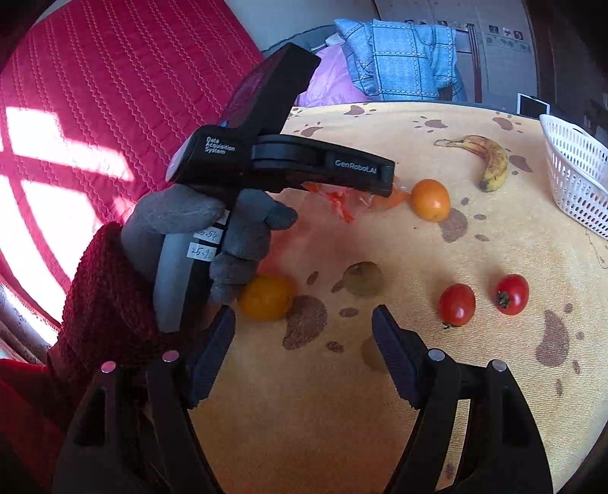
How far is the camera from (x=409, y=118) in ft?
1.119

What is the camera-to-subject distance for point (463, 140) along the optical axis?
23.8cm

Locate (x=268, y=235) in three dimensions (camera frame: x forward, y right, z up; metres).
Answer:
(0.166, -0.023, 0.010)

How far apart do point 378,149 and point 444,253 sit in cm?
19.6

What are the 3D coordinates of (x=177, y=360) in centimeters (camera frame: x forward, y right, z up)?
(7.0, -4.5, -4.1)

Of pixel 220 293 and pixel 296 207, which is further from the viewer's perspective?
pixel 296 207

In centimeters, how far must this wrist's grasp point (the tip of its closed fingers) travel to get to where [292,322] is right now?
5.4

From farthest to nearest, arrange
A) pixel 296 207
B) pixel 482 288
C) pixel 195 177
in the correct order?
pixel 296 207 > pixel 482 288 > pixel 195 177

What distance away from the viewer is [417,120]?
331 millimetres

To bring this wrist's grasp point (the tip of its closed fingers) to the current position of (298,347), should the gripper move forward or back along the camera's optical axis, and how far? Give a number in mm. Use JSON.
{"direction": "forward", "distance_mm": 33}

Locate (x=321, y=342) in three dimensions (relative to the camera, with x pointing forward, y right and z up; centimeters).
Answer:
(16.0, 1.5, -6.7)

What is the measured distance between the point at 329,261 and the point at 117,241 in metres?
0.176

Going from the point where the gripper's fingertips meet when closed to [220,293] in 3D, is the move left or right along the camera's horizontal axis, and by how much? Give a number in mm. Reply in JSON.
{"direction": "left", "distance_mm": 56}

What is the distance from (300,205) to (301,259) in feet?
0.262

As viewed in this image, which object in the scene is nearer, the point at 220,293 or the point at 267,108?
the point at 267,108

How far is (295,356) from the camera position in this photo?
0.521ft

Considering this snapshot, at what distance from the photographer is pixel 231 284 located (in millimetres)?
155

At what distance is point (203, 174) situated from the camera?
0.113 m

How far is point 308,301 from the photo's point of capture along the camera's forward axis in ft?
0.609

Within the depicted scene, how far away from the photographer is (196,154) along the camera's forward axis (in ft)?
0.324

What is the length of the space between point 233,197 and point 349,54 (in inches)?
34.15

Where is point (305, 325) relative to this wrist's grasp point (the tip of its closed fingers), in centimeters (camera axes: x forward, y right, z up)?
(4.4, 0.2, -2.1)

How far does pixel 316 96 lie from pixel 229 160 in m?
1.314

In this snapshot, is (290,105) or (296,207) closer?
(290,105)

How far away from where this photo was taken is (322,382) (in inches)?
5.51

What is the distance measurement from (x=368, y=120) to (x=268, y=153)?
13.81 inches

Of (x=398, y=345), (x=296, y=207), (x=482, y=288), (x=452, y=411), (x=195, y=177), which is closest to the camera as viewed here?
(x=452, y=411)
